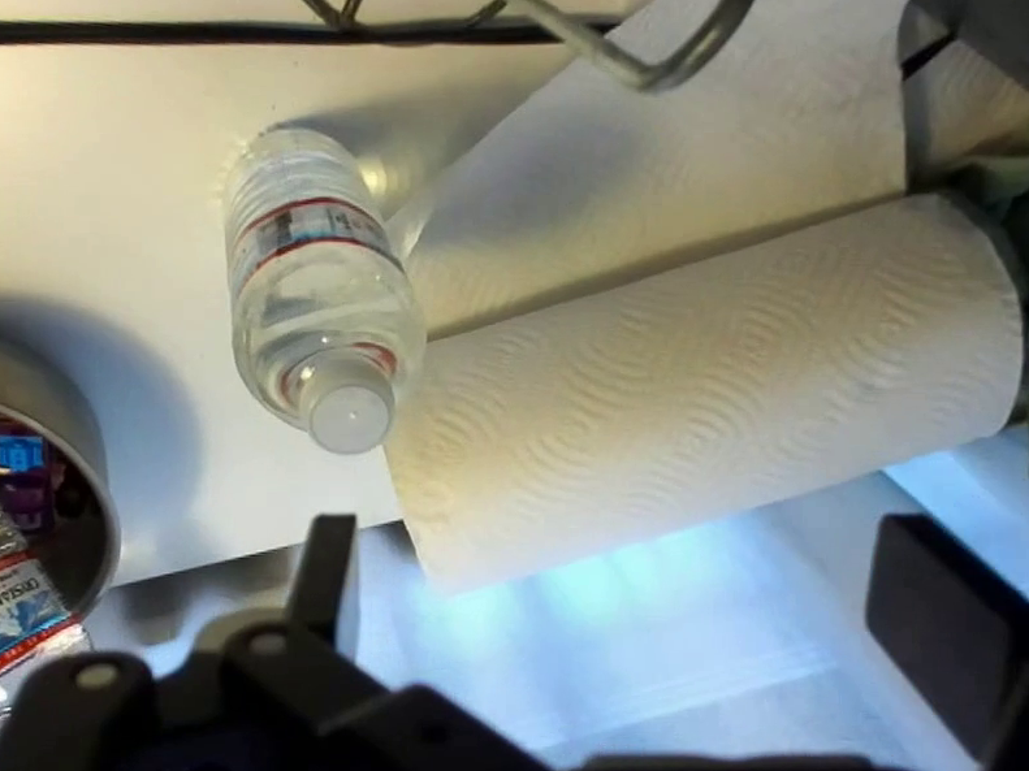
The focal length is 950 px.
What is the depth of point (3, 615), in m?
0.395
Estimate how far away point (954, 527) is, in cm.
50.3
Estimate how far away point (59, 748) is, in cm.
9.5
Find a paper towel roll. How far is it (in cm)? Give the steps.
Location: (696, 393)
Opposite edges: (396, 485), (1017, 295)
Span in the image = √((1017 - 396)² + (485 - 295)²) = 649 px
Actual span ≈ 28.0 cm
Depth = focal length × actual span / span in the image = 950 × 28.0 / 649 = 41.0 cm
